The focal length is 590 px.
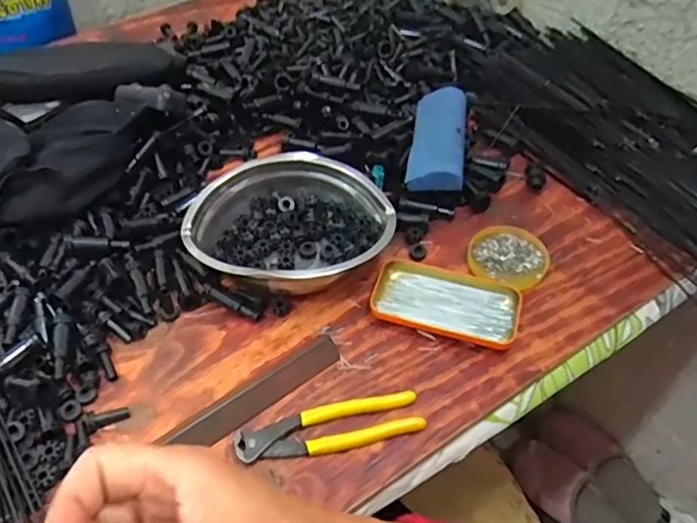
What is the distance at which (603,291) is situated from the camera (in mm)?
657

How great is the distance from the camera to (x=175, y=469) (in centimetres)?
25.0

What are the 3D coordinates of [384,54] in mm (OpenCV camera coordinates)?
(50, -300, 871)

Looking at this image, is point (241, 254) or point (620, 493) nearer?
point (241, 254)

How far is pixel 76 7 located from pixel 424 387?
5.947 ft

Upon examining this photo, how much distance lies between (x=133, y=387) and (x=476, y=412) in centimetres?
32.6

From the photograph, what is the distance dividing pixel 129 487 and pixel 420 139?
23.21 inches

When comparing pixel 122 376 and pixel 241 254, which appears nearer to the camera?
pixel 122 376

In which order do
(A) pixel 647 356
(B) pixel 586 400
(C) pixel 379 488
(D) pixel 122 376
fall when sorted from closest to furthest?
1. (C) pixel 379 488
2. (D) pixel 122 376
3. (A) pixel 647 356
4. (B) pixel 586 400

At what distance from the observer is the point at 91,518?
0.25m

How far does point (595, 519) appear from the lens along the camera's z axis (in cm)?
123.6

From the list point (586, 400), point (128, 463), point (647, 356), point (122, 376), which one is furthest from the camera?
point (586, 400)

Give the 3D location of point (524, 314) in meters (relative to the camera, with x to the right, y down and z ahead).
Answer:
(0.181, 0.055, 0.623)

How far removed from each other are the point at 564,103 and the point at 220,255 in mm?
506

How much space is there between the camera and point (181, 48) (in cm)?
95.3

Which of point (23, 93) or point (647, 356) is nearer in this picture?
point (23, 93)

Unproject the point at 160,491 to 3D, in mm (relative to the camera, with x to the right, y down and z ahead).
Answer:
(-81, 100, 249)

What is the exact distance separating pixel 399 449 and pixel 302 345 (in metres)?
0.14

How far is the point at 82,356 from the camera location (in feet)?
1.81

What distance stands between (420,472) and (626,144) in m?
0.50

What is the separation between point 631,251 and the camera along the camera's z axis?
2.280ft

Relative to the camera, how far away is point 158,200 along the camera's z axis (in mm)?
700

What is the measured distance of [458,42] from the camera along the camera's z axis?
0.92 m
